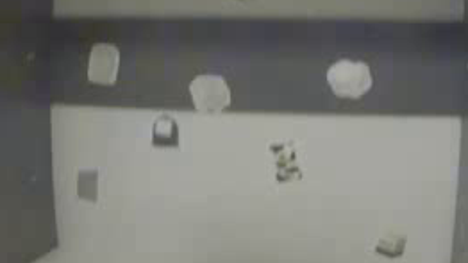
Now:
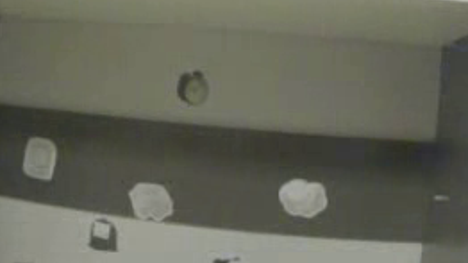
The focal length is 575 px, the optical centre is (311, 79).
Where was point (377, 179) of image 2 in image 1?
[416, 57]
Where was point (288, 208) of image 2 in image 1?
[336, 89]
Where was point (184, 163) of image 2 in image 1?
[239, 54]
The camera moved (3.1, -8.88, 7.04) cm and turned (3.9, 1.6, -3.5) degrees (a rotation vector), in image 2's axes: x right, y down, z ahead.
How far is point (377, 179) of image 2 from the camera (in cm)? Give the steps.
In image 1: (416, 57)
Lens distortion: too large to triangulate
Estimated depth ≈ 57.6 cm
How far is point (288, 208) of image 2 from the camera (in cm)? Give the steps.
In image 1: (336, 89)
Lens distortion: too large to triangulate
Estimated depth ≈ 57.4 cm
